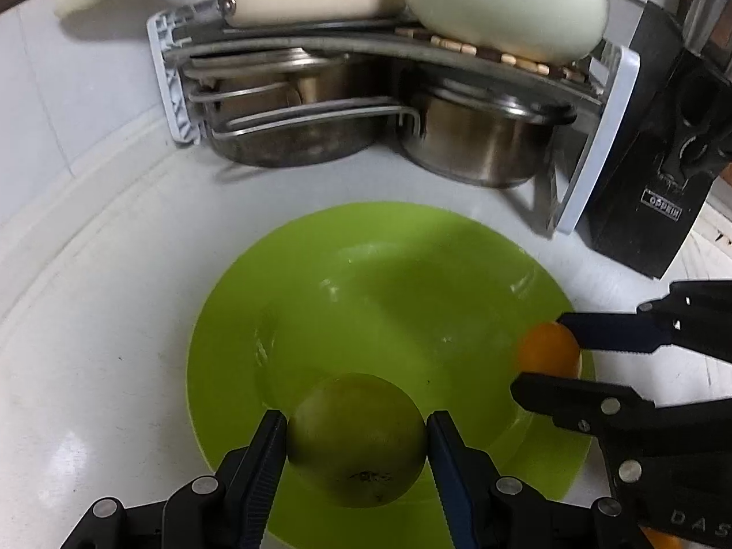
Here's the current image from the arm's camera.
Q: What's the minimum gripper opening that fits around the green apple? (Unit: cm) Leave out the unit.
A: 4.4
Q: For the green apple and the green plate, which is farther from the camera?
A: green plate
